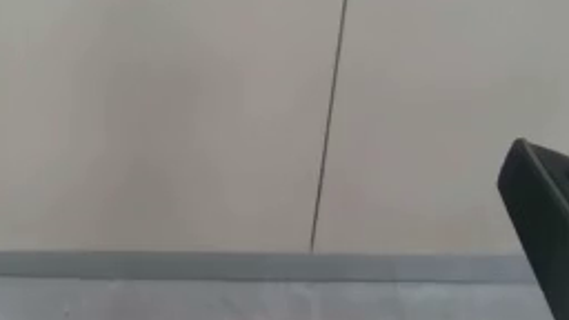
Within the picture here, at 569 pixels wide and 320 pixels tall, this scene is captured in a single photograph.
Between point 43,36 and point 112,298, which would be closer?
point 43,36

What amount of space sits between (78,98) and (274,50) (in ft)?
0.57

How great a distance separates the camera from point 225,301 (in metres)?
0.84

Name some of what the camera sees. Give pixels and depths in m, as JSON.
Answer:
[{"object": "double cabinet doors", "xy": [365, 16], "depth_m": 0.603}]

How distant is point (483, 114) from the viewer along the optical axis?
2.251 feet

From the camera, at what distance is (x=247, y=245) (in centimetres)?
76.2

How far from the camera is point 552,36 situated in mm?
641

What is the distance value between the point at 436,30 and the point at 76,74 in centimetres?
30.2

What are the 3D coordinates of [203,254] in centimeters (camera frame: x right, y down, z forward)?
(-8.9, 10.2, 77.0)

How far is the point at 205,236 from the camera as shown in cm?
74.9

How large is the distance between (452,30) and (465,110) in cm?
8.7

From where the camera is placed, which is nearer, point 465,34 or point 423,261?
point 465,34

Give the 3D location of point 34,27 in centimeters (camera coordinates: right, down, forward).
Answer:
(-20.5, -10.8, 57.5)

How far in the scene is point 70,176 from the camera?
676mm

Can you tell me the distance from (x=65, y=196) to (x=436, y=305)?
453mm

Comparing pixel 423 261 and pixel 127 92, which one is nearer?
pixel 127 92

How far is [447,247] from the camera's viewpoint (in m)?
0.80

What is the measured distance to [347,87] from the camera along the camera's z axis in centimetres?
64.5
